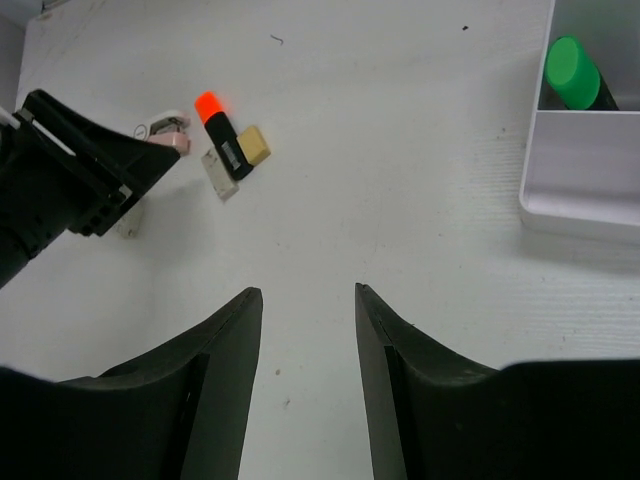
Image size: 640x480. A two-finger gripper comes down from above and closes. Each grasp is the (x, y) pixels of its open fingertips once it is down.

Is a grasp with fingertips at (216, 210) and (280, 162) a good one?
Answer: No

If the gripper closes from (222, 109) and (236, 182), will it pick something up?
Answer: No

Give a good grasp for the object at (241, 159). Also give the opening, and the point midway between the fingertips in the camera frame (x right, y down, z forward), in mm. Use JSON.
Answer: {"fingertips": [[202, 172], [257, 115]], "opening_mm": 85, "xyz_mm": [-95, -101, 405]}

